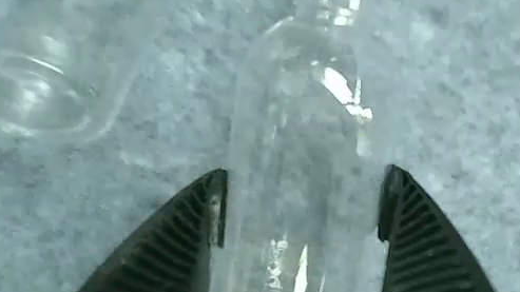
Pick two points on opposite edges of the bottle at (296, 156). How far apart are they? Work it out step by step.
Real span ≈ 4.1 cm
Endpoints: (230, 147), (364, 166)
Span in the image = √((364 − 230)² + (166 − 147)²) = 135 px
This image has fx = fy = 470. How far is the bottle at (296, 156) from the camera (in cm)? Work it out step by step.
Depth = focal length × real span ÷ span in the image = 470 × 4.1 ÷ 135 = 14.3 cm
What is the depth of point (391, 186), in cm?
11.8
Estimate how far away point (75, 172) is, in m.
0.14
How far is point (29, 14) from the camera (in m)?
0.13
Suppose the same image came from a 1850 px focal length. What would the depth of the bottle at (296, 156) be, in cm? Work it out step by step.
Depth = focal length × real span ÷ span in the image = 1850 × 4.1 ÷ 135 = 56.2 cm
